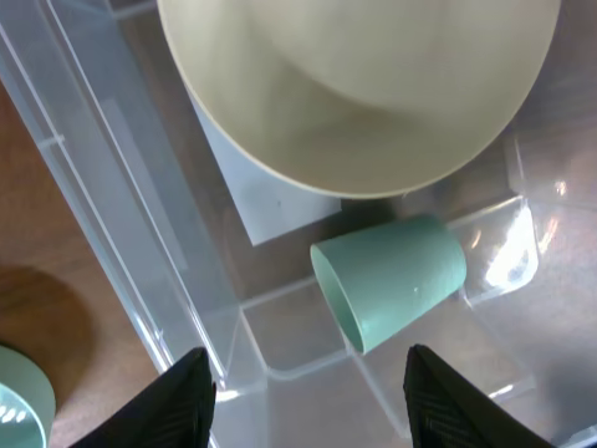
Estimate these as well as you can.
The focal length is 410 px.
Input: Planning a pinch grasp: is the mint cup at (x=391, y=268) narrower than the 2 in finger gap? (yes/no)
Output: no
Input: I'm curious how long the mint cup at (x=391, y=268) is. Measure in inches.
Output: about 4.0 in
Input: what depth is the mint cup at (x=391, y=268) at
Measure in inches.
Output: about 10.1 in
